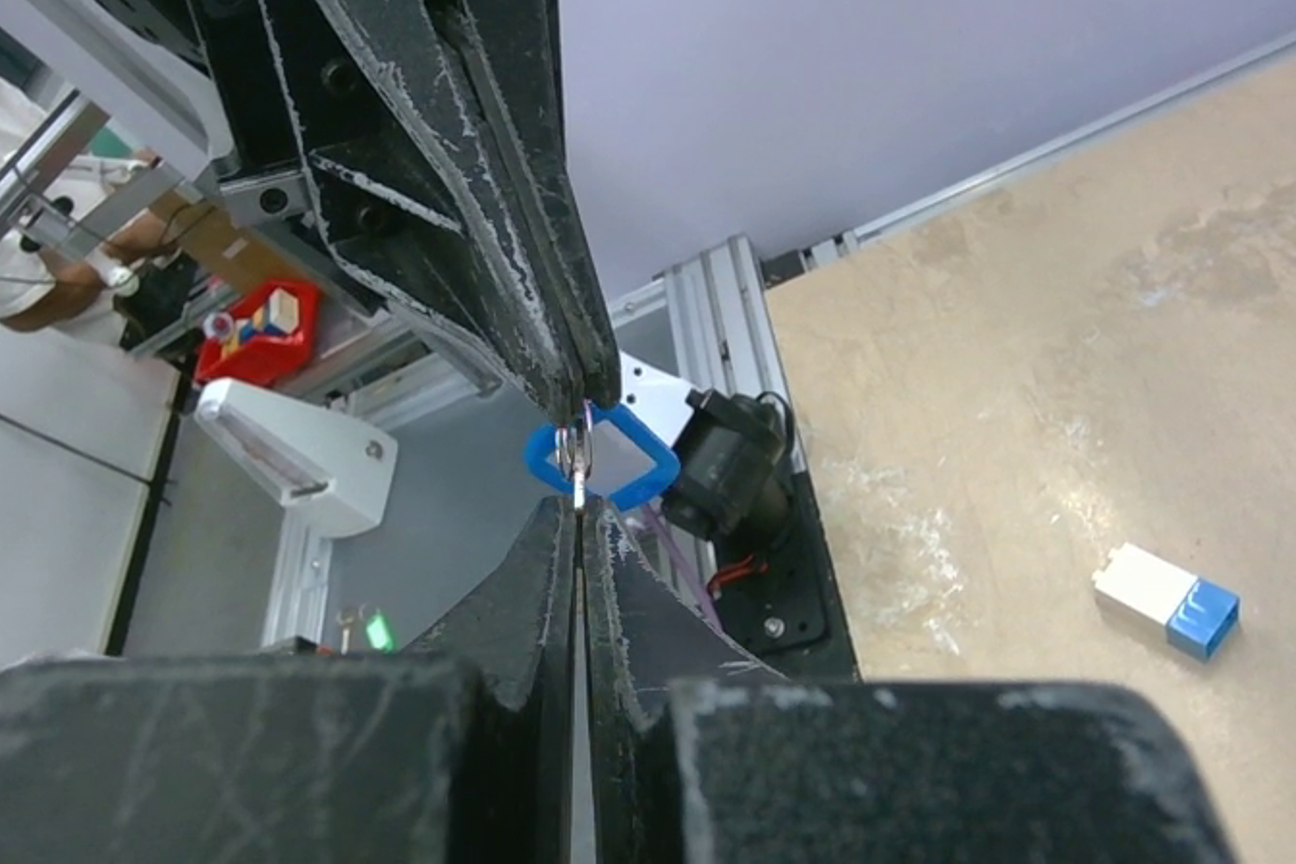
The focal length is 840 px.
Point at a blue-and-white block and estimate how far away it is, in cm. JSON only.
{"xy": [1183, 604], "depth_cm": 43.7}
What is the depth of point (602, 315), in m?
0.14
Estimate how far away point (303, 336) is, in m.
1.17
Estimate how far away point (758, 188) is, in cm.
75.5
